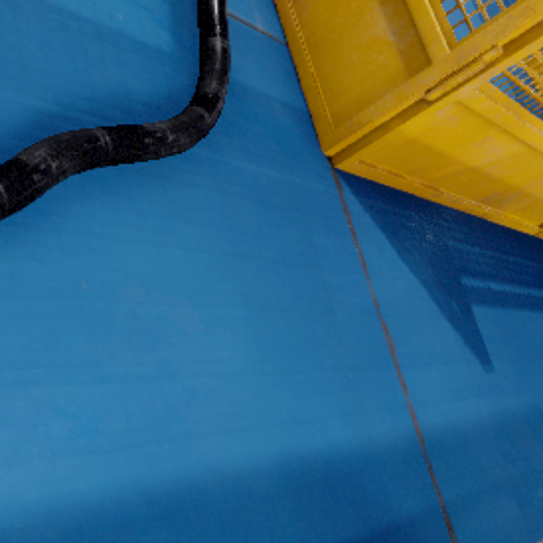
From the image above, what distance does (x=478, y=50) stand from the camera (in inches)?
74.9

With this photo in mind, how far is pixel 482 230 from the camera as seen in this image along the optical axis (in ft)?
10.4

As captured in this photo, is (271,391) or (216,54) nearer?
(271,391)

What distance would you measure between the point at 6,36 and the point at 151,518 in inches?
41.8

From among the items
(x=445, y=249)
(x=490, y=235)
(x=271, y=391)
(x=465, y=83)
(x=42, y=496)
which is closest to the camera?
(x=42, y=496)

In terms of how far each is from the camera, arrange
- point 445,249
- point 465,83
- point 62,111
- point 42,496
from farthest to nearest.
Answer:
point 445,249 > point 465,83 > point 62,111 > point 42,496

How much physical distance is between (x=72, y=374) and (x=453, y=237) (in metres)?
2.07

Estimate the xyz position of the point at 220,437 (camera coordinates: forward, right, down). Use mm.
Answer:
(1362, -114, 356)

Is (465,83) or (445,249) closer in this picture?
(465,83)

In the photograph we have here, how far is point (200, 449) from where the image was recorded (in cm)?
131

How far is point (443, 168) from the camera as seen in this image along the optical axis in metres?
2.59

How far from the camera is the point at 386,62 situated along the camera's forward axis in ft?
7.01

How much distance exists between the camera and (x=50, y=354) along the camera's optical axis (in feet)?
3.73

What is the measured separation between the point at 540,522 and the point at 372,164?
4.64 ft

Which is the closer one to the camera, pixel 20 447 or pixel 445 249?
pixel 20 447

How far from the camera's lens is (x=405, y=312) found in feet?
7.28

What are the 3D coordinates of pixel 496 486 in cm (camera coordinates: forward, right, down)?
(219, 75, 72)

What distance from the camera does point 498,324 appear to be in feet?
9.20

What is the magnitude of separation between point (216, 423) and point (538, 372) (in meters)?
2.03

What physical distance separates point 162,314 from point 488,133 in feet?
5.15

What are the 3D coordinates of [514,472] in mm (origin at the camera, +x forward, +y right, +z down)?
(2335, 864, 721)

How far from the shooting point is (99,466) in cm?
112

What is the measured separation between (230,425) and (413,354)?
3.07ft
